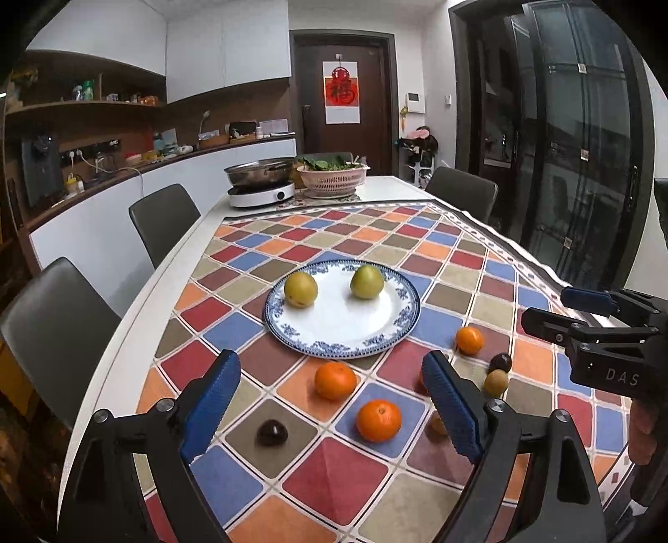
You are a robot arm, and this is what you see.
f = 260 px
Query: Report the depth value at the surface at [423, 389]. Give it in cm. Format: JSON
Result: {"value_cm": 24.1}
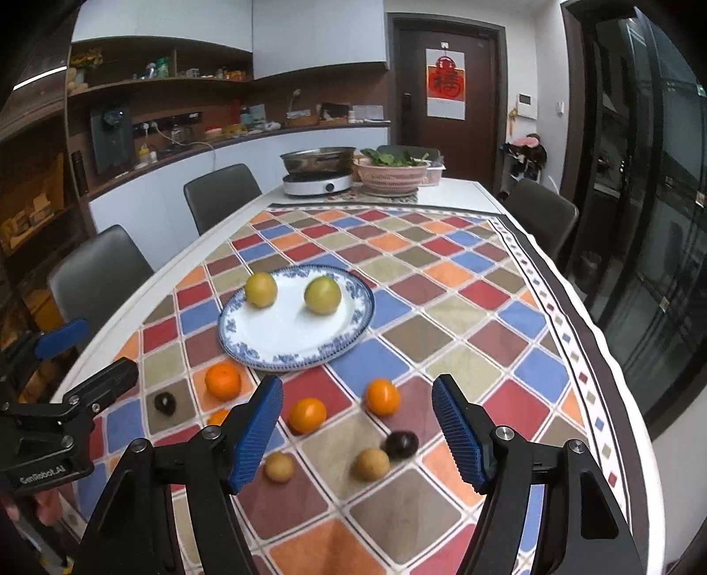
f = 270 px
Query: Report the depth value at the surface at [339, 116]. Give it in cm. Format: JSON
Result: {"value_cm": 176.0}
